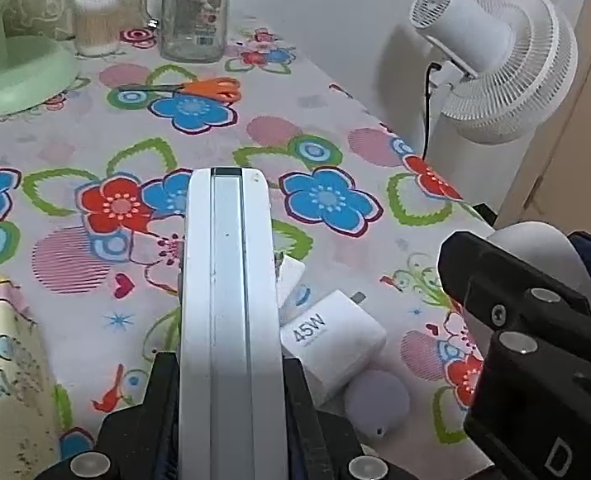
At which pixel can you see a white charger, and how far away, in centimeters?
(333,339), 28.3 centimeters

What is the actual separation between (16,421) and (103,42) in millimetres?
514

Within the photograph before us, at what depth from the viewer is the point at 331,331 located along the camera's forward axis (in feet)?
0.939

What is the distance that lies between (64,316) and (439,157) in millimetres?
1101

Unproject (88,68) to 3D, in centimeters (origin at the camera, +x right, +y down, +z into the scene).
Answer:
(-23.1, -19.7, 52.0)

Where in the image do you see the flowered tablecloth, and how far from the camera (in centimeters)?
(52,124), 43.4 centimeters

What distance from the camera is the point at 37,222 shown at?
1.123ft

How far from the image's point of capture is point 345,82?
0.890 metres

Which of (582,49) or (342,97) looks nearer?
(342,97)

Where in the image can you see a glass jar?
[197,0]

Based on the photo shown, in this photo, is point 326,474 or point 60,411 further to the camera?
point 60,411

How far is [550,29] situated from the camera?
67.4cm

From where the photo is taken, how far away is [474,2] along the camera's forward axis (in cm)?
69.6

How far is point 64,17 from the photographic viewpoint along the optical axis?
56.3 cm

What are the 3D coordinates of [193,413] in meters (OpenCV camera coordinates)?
(-0.018, 0.032, 0.089)

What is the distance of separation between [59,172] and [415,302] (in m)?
0.300

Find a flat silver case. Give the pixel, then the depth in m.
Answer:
(234,405), 0.091 m

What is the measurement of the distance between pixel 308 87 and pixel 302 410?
1.639 feet

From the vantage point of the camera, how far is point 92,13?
0.511m

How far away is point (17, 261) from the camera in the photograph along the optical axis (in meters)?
0.313

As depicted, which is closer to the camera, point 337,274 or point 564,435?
point 564,435
